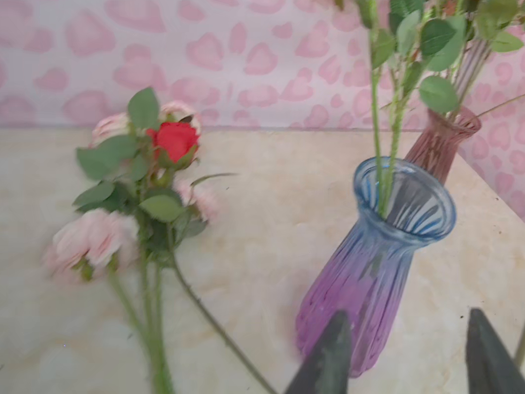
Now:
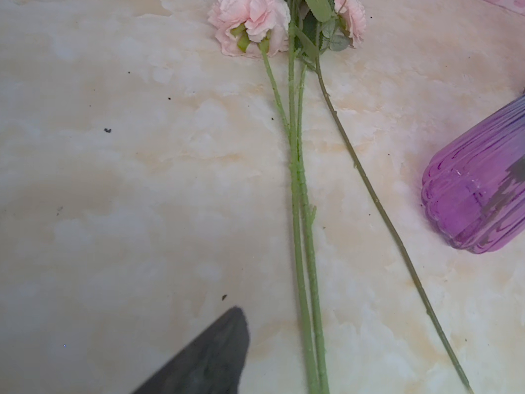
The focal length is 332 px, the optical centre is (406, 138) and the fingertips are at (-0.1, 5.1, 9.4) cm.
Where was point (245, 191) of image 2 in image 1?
out of view
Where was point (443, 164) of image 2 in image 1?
[308, 307]
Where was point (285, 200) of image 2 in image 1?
out of view
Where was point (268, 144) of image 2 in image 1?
[128, 365]
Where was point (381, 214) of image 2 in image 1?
[261, 382]
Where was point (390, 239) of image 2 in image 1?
out of view
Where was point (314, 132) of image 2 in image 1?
[179, 329]
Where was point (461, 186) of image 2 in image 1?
[323, 324]
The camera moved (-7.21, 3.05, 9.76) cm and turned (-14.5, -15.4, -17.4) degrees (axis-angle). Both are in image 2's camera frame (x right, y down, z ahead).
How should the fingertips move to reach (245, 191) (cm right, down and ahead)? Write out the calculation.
In image 1: out of view, so can't triangulate
Estimated depth ≈ 26.7 cm
Right of the camera ≈ -12.9 cm
Down from the camera ≈ 4.0 cm
From the fingertips = (right, down, depth) - fingertips = (-12.9, 4.0, 26.7) - (-0.1, 5.1, 9.4) = (-12.8, -1.1, 17.3) cm
If I closed now, would that point be between the fingertips? no
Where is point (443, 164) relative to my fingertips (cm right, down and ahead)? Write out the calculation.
In image 1: (308, 307)
Lens distortion: small
With the camera's turn undone = (308, 307) rotated by (14.5, 15.4, 17.4) degrees = (375, 188)
Disparity in x = 375 - 443 = -68 px
Pixels from centre = 375 - 406 = -31 px
Depth = (focal length · move right - pixels from centre · move ahead) / disparity = (332 · (-7.21) - (-31) · 9.76) / (-68) = (-2393.72 - (-302.56)) / (-68) = -2091.16 / (-68) = 30.8 cm
Right of the camera = (x - centre x) · depth / focal length = (443 - 406) · 30.8 / 332 = 3.4 cm
Down from the camera = (y - centre y) · depth / focal length = (164 - 138) · 30.8 / 332 = 2.4 cm
From the fingertips = (right, down, depth) - fingertips = (3.4, 2.4, 30.8) - (-0.1, 5.1, 9.4) = (3.5, -2.7, 21.4) cm
If I closed now, would that point be between the fingertips? no
